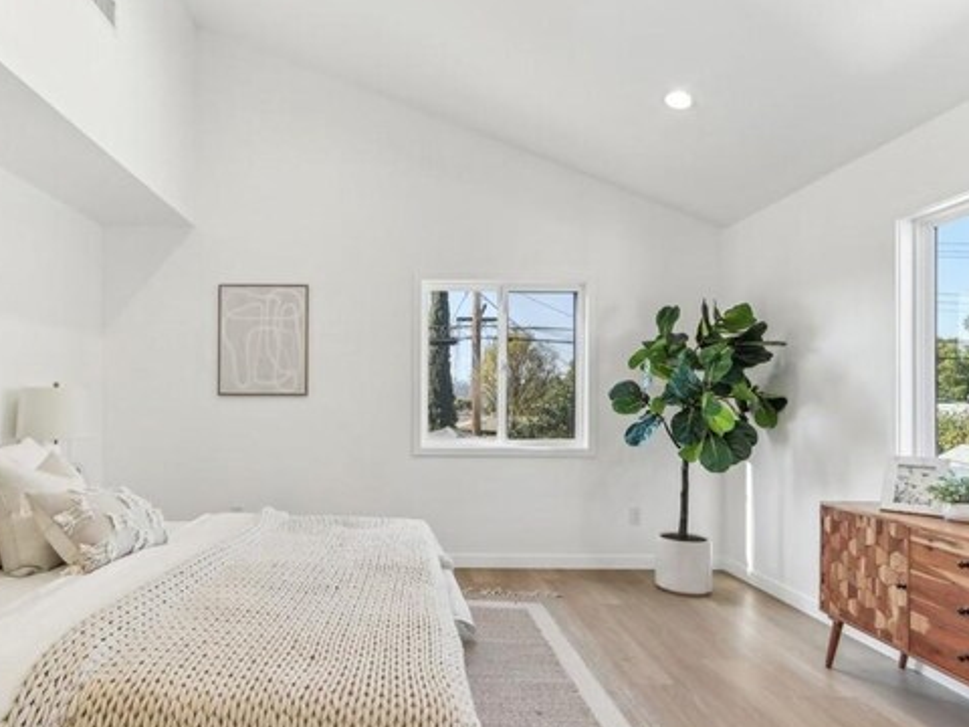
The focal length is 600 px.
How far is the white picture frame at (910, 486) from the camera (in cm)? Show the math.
Opposite edges: (887, 473), (947, 473)
Physical span ≈ 24.1 cm
Span in the image = 947 − 887 = 60 px
Distance from the camera = focal length × physical span / span in the image = 600 × 24.1 / 60 = 241.0 cm
